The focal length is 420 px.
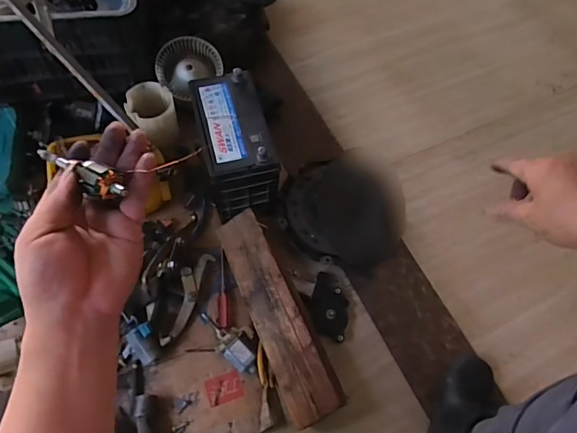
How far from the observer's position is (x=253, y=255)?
2.639 ft

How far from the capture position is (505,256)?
34.35 inches

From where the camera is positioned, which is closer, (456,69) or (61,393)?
(61,393)

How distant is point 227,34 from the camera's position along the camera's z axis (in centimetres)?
101.1

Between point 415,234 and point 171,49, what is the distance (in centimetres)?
68.3

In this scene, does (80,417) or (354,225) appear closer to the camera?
(80,417)

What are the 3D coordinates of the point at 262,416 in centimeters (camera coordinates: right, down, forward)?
(-4.5, 34.6, 72.8)

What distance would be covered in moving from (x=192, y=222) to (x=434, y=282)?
520 millimetres

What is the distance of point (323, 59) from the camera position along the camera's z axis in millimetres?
1146

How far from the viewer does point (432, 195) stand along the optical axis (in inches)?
39.25

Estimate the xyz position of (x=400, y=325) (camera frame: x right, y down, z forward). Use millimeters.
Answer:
(220, 214, 824)

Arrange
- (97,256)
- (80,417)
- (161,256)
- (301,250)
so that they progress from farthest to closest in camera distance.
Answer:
(301,250)
(161,256)
(97,256)
(80,417)

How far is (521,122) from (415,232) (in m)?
0.396

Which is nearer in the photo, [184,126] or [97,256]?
[97,256]

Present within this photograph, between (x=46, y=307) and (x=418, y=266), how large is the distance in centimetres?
76.0

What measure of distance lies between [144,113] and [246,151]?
1.094ft

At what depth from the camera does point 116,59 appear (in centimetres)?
91.0

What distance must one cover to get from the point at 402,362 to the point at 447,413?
0.471 feet

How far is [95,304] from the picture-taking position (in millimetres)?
295

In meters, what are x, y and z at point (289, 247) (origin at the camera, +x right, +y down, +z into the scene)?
(0.002, 0.065, 0.893)

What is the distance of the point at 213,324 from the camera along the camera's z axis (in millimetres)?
780

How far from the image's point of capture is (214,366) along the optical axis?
767mm

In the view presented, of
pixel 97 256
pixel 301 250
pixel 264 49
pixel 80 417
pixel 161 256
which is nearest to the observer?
pixel 80 417
